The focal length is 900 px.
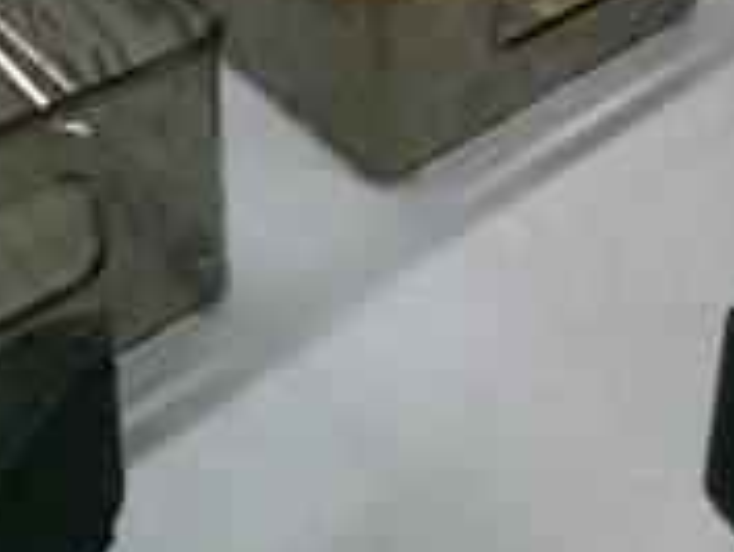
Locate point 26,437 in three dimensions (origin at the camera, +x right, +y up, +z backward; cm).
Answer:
(-2.8, -1.3, -7.3)

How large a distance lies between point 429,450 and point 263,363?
0.146ft

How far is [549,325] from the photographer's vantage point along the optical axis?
0.227 m

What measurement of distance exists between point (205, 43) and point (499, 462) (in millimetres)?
108

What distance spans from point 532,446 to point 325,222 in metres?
0.083

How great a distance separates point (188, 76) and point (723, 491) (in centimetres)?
11.7

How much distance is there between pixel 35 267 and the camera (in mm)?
224

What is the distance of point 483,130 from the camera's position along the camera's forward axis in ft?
0.871

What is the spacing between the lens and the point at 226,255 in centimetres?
21.7

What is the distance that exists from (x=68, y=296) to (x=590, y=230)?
140mm

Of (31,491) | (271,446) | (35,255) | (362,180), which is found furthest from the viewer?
(362,180)

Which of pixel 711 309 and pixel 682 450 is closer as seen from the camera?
pixel 682 450

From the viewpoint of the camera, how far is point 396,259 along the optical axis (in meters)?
0.238

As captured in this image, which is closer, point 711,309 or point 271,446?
point 271,446

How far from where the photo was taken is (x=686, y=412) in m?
0.212

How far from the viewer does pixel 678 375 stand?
219 mm

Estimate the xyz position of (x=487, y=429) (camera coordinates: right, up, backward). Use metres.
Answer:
(0.027, -0.035, -0.206)

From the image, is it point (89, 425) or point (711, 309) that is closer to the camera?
point (89, 425)

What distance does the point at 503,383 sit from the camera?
21.4 centimetres

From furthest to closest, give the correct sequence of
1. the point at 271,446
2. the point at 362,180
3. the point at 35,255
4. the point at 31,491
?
the point at 362,180 → the point at 35,255 → the point at 271,446 → the point at 31,491

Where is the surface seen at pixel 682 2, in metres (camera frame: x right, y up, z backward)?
(0.105, 0.091, -0.305)

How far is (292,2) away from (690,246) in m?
0.126

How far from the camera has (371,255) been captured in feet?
0.782
